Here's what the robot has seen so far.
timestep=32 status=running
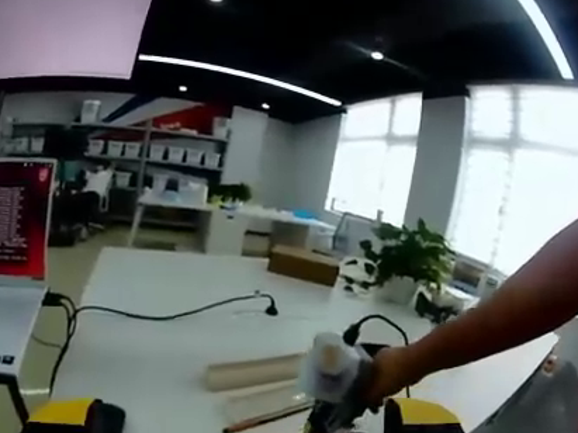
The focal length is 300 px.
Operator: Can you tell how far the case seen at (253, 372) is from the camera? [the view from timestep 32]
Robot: Approx. 1.7 ft.
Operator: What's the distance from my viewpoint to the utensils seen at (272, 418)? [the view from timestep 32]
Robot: Approx. 1.3 ft.
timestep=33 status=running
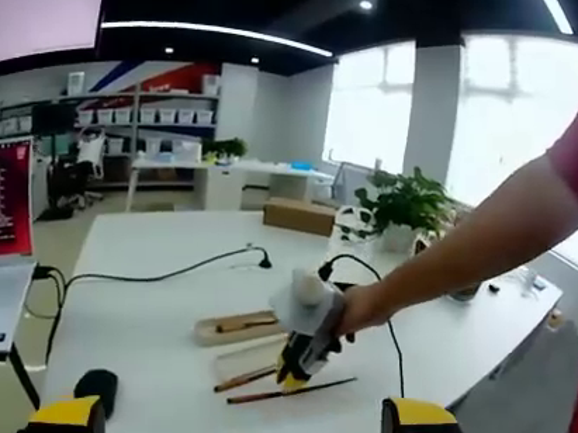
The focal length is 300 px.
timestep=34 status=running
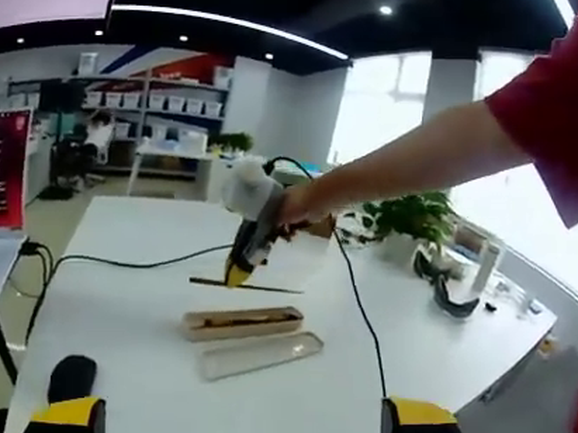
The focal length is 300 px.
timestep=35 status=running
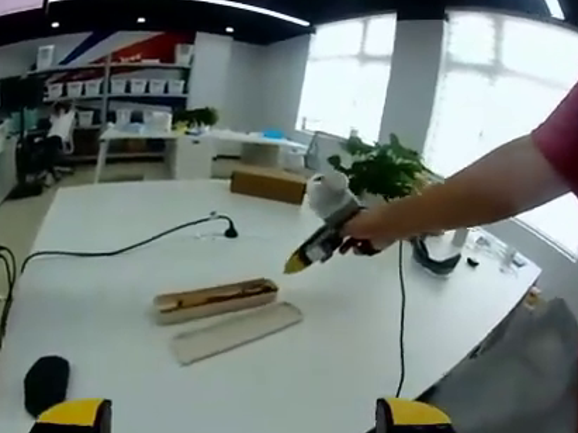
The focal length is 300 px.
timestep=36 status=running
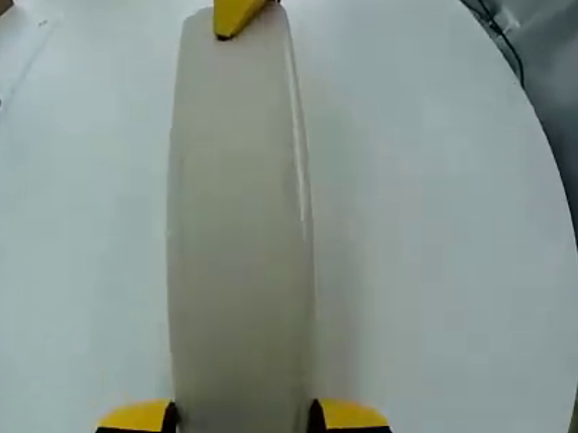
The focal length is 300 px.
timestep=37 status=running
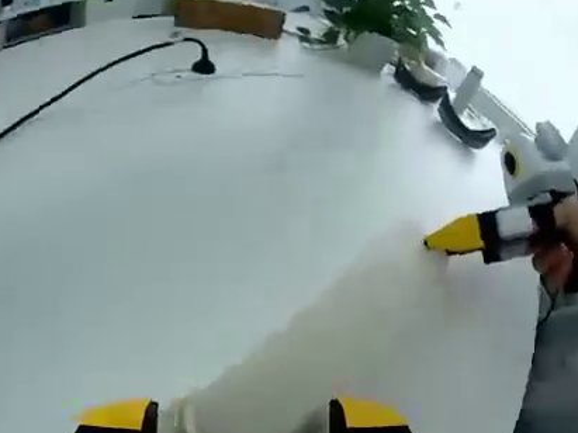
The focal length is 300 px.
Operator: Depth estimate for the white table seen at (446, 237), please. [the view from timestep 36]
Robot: Approx. 0.6 ft.
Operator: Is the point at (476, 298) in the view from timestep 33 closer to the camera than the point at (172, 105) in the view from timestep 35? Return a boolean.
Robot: True
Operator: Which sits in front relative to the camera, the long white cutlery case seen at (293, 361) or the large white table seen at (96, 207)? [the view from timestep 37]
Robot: The long white cutlery case.
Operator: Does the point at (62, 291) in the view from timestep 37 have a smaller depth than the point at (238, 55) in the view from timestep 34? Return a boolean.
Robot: True
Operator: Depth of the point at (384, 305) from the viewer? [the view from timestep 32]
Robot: Approx. 3.7 ft.
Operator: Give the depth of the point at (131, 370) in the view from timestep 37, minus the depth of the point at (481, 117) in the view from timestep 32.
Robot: -8.2 ft.
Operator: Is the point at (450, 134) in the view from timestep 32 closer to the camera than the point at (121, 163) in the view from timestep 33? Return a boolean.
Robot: True
